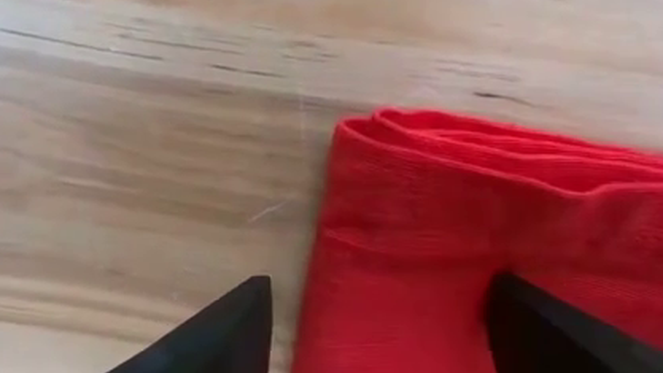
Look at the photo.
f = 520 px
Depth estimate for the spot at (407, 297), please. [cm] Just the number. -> 9.8
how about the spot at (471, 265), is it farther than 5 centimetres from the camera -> Yes.
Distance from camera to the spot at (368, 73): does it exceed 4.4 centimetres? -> Yes.
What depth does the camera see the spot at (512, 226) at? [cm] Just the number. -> 9.1
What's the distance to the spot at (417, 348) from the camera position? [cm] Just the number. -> 10.1
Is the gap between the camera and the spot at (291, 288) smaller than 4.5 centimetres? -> No.
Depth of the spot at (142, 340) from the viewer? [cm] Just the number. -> 9.2
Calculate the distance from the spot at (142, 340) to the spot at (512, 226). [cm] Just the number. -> 7.0
